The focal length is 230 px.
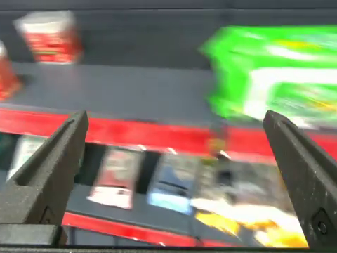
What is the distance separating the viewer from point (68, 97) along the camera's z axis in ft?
1.139

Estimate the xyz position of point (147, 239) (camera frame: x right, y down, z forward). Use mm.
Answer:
(-58, 310, 629)

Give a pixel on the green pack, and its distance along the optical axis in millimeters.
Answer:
(298, 70), 230 millimeters

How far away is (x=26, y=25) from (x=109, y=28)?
0.185 m

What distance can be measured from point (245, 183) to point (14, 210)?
0.580 metres

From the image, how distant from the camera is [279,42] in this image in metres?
0.238

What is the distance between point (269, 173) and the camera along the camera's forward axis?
24.48 inches

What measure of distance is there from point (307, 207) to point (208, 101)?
24.4 centimetres

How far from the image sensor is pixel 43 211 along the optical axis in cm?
7.6

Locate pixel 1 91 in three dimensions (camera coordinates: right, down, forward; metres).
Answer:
(-0.269, -0.056, 0.355)

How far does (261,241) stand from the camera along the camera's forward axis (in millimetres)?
553

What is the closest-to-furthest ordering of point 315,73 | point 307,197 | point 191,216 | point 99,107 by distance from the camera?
point 307,197, point 315,73, point 99,107, point 191,216

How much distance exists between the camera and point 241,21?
0.478m

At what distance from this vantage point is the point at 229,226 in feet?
1.919

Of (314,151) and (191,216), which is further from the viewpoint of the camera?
(191,216)

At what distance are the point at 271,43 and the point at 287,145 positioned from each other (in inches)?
6.56

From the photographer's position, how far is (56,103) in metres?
0.339

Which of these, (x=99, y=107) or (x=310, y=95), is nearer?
(x=310, y=95)
